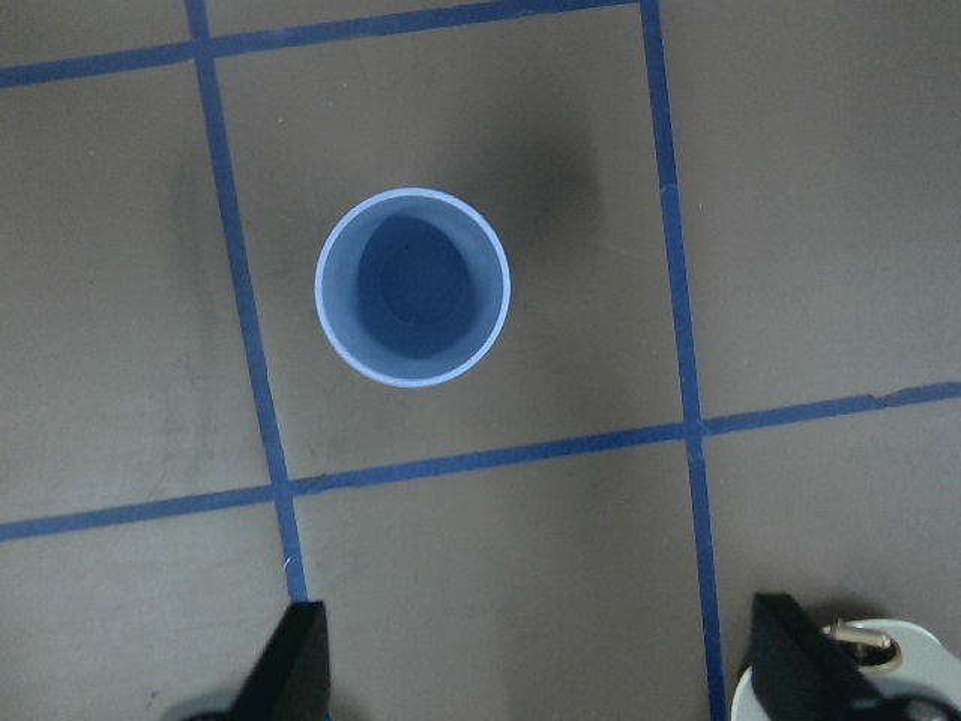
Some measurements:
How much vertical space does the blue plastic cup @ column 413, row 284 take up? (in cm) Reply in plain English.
I'd say 9.9 cm.
